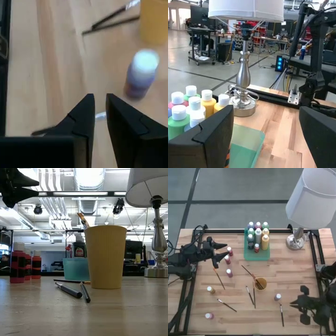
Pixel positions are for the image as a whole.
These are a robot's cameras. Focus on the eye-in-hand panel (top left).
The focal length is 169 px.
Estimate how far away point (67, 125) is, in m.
0.07
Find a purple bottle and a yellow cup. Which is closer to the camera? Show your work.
Purple bottle: pixel (140, 74), depth: about 18.6 cm
Yellow cup: pixel (166, 10), depth: about 23.2 cm
Compare the depths: 18.6 < 23.2
Closer to the camera: purple bottle
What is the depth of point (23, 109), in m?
0.29
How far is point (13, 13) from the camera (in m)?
0.40
